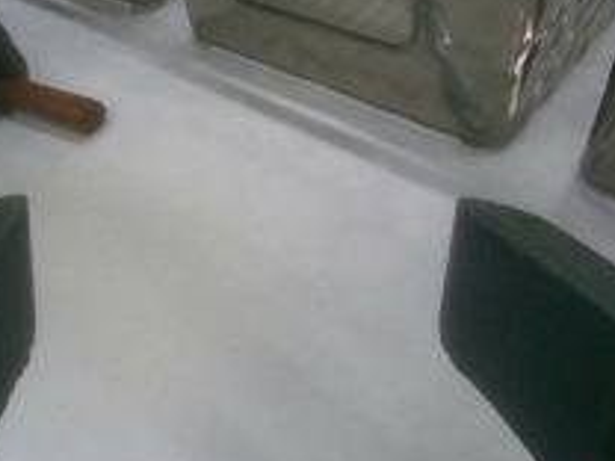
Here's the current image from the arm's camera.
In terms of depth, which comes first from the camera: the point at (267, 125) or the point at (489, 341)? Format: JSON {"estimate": "point at (489, 341)"}
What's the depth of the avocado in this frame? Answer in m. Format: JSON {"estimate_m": null}
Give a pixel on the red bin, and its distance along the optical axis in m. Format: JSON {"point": null, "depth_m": null}
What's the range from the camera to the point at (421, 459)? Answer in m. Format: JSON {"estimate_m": 0.173}
